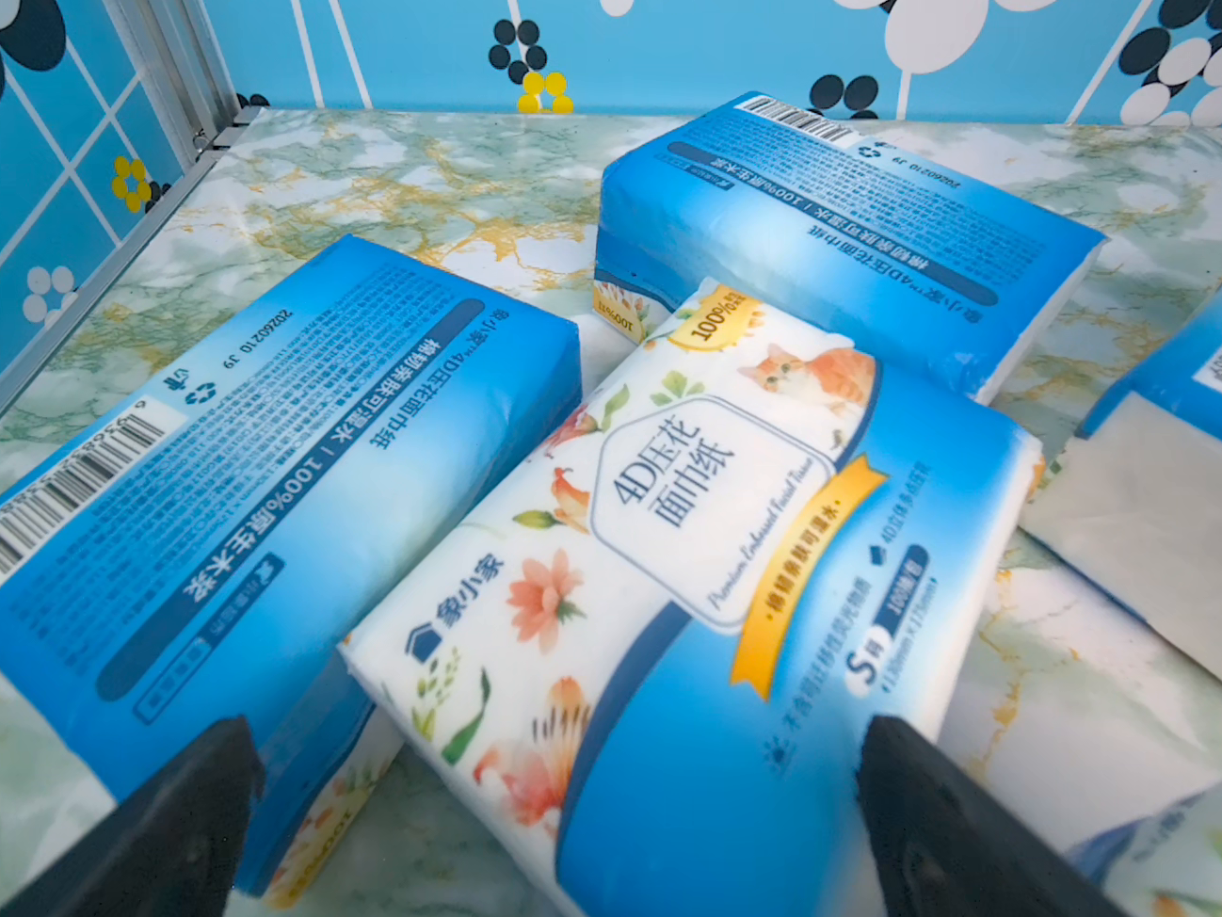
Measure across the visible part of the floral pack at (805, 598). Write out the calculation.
Actual size ≈ 13.2 cm
Edges: (530, 874), (993, 411)
Apparent size = √((993 − 530)² + (874 − 411)²) = 655 px
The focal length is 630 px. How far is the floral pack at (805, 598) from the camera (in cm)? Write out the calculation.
Distance from the camera = focal length × actual size ÷ apparent size = 630 × 13.2 ÷ 655 = 12.7 cm
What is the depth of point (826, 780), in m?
0.10
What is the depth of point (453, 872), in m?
0.15
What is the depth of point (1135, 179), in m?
0.33
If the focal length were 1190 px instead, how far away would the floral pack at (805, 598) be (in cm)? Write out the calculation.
Distance from the camera = focal length × actual size ÷ apparent size = 1190 × 13.2 ÷ 655 = 24.0 cm
